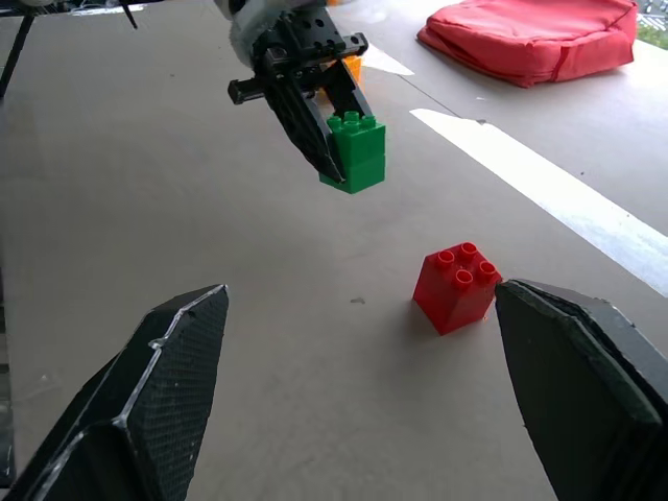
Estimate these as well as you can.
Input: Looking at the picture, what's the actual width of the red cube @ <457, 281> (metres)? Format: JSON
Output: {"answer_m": 0.046}
